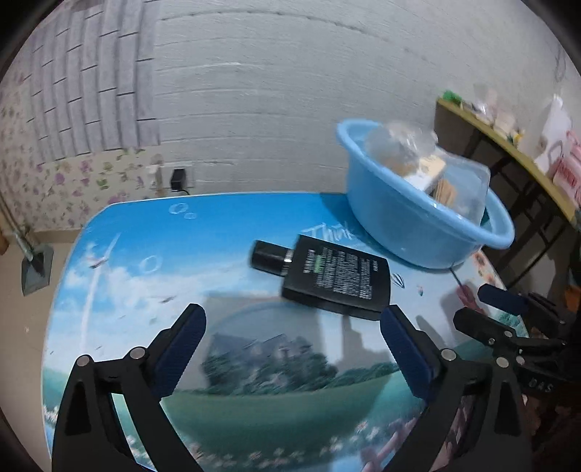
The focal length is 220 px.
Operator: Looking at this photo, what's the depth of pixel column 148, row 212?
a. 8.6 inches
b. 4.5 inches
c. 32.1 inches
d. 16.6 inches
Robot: a. 8.6 inches
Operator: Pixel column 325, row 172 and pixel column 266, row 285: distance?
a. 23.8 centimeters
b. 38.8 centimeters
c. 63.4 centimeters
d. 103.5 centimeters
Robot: c. 63.4 centimeters
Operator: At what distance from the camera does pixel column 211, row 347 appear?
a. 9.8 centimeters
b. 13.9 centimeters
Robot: b. 13.9 centimeters
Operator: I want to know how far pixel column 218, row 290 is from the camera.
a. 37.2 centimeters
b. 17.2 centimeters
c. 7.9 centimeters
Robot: b. 17.2 centimeters
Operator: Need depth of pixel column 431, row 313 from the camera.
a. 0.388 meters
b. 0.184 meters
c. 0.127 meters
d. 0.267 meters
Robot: b. 0.184 meters
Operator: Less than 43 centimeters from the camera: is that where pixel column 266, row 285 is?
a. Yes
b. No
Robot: a. Yes
